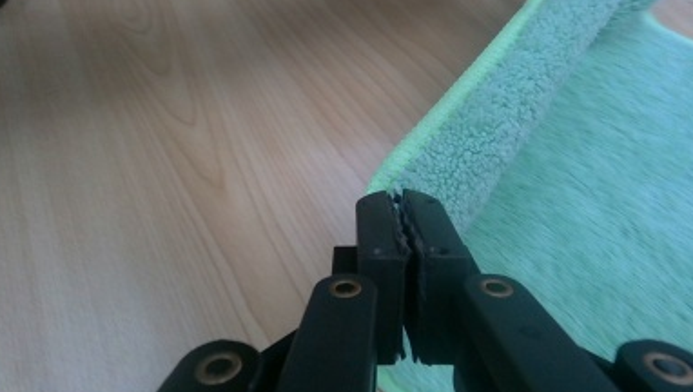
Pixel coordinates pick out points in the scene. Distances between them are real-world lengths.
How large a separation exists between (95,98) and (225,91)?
0.217 feet

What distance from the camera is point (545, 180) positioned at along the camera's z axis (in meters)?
0.173

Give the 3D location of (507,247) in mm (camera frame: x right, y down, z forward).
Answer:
(66, 21, 159)

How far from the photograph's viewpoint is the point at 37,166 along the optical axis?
18.5 cm

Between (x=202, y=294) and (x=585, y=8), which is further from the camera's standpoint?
(x=585, y=8)

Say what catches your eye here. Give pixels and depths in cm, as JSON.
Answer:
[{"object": "towel", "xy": [630, 193], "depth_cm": 16.9}]

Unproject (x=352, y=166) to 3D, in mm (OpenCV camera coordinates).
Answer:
(3, -14, 180)

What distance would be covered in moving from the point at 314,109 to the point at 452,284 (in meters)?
0.140

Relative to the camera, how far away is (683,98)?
194 mm

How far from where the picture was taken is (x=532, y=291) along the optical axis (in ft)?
0.493

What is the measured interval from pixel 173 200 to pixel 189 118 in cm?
4.5

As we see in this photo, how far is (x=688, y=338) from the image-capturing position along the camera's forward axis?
0.459ft

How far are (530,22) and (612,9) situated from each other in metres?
0.075

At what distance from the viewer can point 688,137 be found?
0.182 meters

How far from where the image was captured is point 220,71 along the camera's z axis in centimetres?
21.1

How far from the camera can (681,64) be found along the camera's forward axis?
20.5cm

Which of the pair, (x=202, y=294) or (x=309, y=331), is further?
(x=202, y=294)

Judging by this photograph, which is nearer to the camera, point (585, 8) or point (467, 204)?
point (467, 204)
